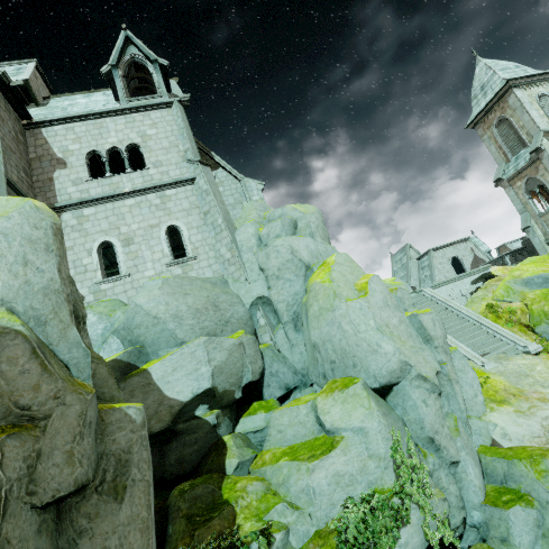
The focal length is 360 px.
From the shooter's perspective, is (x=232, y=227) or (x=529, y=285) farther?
(x=529, y=285)

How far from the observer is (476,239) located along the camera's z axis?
49.1m

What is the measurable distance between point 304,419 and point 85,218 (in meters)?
13.7

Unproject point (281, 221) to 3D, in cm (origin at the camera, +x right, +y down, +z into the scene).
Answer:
(32, -244, 1622)

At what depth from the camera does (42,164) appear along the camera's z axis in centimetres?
1790

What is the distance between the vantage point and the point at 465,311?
19.9 metres

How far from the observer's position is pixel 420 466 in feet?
31.5

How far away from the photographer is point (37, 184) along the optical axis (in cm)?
1755

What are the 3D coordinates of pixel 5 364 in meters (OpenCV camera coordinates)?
(-3.48, 1.14, 4.85)

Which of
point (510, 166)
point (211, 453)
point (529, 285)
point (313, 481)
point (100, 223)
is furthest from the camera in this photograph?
point (510, 166)

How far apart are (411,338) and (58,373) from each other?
10.2 metres

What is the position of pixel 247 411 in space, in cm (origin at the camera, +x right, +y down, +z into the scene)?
(-95, 485, 1328)

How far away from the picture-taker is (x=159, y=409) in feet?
37.2

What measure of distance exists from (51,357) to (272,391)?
32.1 ft

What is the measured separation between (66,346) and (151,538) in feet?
10.2

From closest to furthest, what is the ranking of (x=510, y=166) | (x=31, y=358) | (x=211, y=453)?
(x=31, y=358) → (x=211, y=453) → (x=510, y=166)

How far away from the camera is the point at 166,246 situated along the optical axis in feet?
57.1

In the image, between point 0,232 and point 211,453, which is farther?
point 211,453

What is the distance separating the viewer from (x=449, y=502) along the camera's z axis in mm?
10294

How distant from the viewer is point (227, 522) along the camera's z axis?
8764mm

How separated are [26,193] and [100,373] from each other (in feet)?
43.9

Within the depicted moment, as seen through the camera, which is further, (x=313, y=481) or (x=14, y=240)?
(x=313, y=481)

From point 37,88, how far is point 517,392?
103 ft
